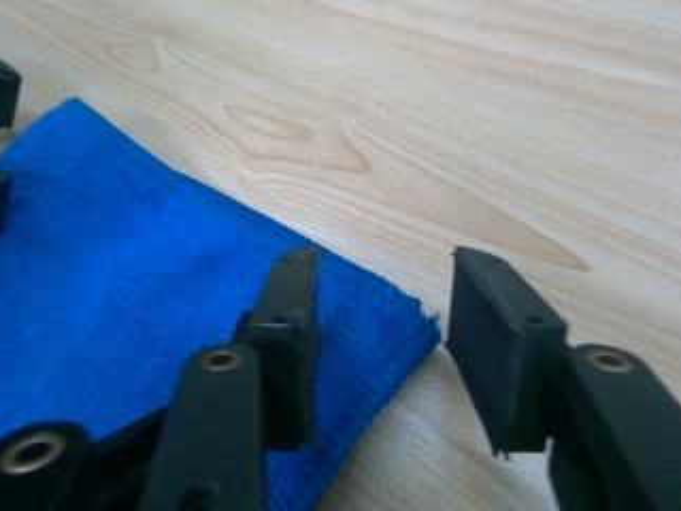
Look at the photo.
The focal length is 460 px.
Between the spot at pixel (671, 241) and the spot at pixel (145, 60), which is nearer the lens?
spot at pixel (671, 241)
Estimate, in the real 3D scene, the distance from the cloth @ (88, 309) to the spot at pixel (418, 456). Answer in cm. Roughly is fine. Number only.
9
How far apart are the spot at pixel (547, 388) and the spot at pixel (145, 60) in real space, point to point? Answer in cm. Roughly is fine. Number only.
19
In this image, which is closer: the cloth @ (88, 309) or the spot at pixel (547, 388)?
spot at pixel (547, 388)
Looking at this photo, what's the depth of the spot at pixel (586, 403)? Answer in cm. Roughly is fine. Number only.
6
is the spot at pixel (71, 386) closer than 14 cm to the camera
Reply YES or NO.
YES.
The spot at pixel (145, 390) — depth? Answer in cm. Roughly is fine. Number only.
10
